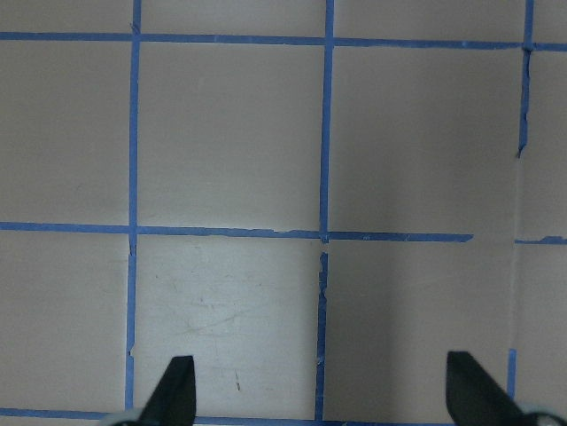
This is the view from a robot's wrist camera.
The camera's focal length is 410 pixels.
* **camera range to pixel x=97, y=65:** 0.515 meters
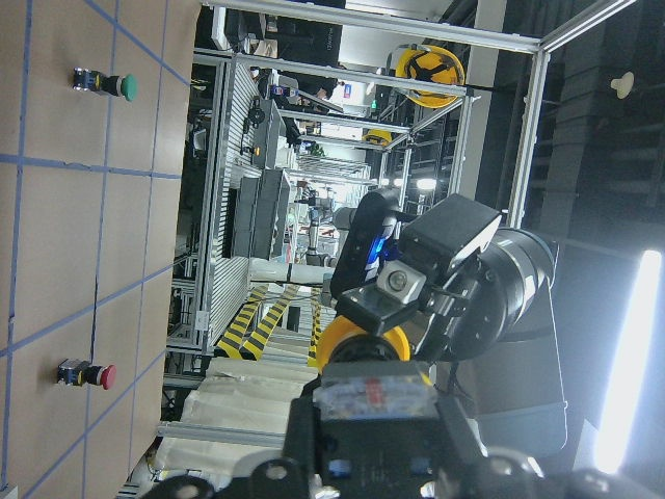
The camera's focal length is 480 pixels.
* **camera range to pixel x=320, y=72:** 1.875 meters
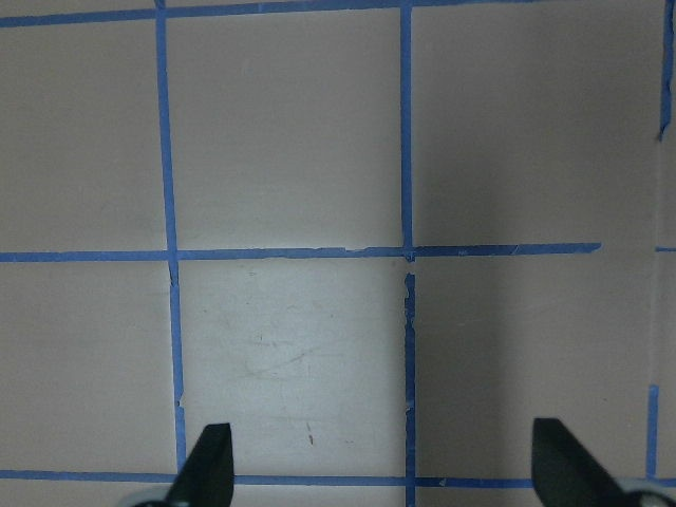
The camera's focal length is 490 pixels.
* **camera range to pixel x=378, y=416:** 0.506 meters
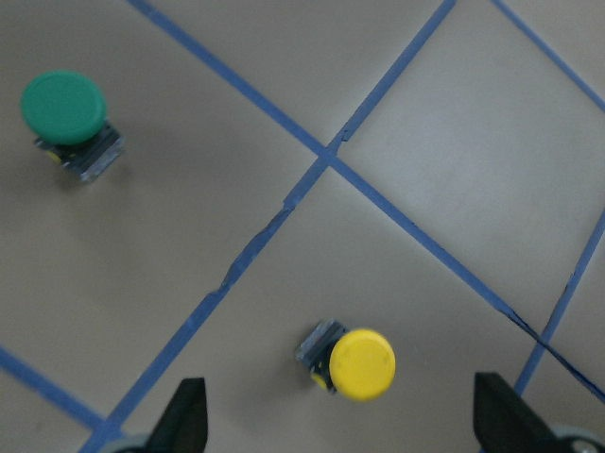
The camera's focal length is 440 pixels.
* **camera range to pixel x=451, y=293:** 0.352 meters
